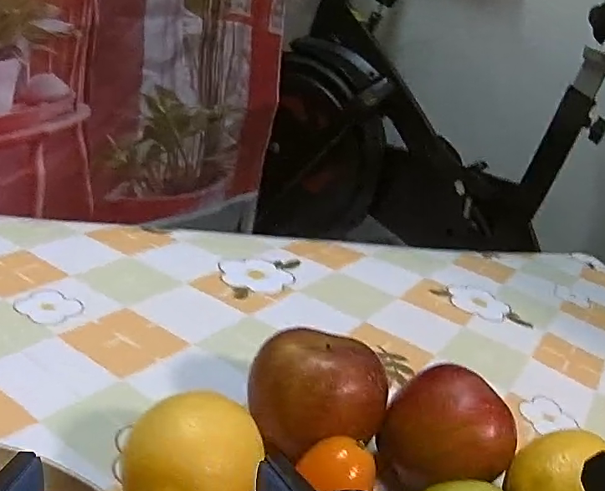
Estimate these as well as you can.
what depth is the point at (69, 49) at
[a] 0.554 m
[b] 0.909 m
b
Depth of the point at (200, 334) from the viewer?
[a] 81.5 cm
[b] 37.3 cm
b
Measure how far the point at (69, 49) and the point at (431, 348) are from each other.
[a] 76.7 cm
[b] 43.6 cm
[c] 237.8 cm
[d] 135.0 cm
a
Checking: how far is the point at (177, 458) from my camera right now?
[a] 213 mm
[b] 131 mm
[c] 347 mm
a
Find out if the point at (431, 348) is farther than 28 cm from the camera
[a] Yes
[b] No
a
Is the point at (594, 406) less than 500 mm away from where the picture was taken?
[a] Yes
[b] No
a
